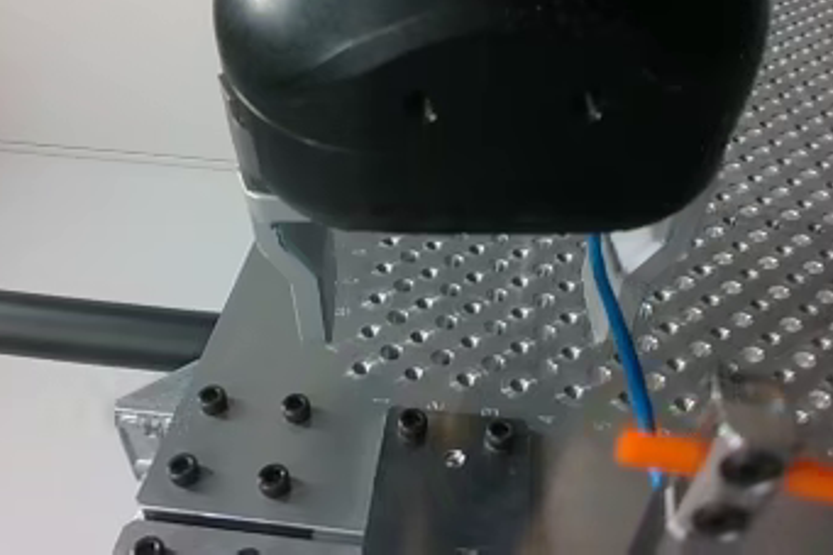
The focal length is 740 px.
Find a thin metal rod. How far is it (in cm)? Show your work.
Position in the image: (69, 328)
Edges: (42, 356), (49, 298)
Apparent span = sqrt((49 - 42)**2 + (356 - 298)**2) = 58 px
True span ~ 2.7 cm
Depth = focal length * true span / apparent span = 740 * 2.7 / 58 = 34.4 cm
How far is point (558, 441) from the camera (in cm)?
26.0
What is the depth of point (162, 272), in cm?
134.1
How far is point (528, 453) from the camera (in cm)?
25.2
